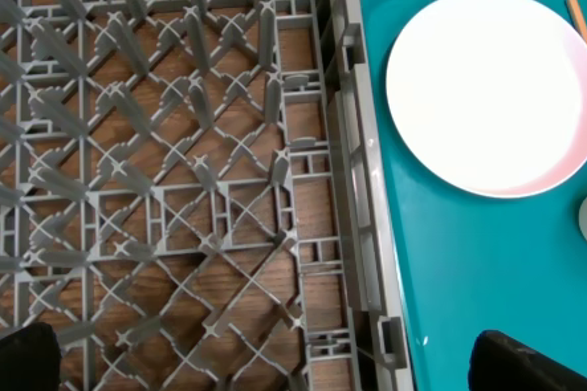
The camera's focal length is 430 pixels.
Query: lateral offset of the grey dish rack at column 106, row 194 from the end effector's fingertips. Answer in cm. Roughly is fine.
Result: 13 centimeters to the left.
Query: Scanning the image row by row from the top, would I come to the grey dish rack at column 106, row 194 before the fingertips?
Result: Yes.
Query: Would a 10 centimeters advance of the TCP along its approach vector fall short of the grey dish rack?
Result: Yes.
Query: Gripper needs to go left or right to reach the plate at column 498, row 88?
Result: Right.
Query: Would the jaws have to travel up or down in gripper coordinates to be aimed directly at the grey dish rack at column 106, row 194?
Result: Down.
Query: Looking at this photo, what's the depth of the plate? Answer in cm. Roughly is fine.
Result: Around 38 centimeters.
